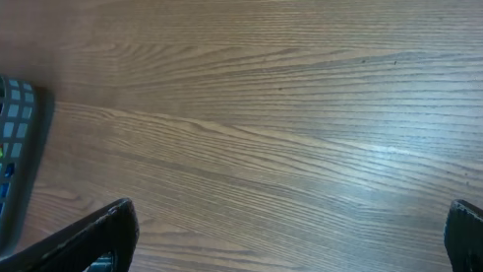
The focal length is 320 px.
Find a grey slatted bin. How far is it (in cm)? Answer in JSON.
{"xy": [15, 109], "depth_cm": 56.9}
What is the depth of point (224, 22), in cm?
51.8
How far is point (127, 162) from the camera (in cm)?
54.3
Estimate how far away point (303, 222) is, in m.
0.411
